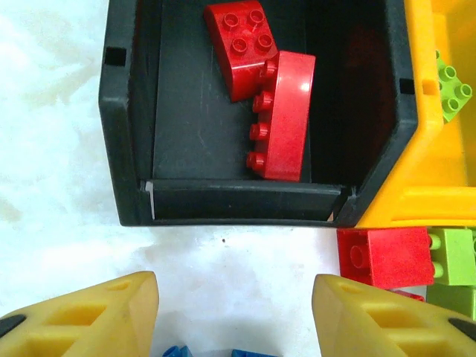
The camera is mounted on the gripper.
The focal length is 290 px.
The red brick at (383, 256) closer than 7.9 centimetres to the fingertips? Answer yes or no. no
right shift needed to reach the black bin at (123, 149)? Answer yes or no. no
How far does the arm still need to advance before the fingertips are even with the black bin at (123, 149)? 3.3 centimetres
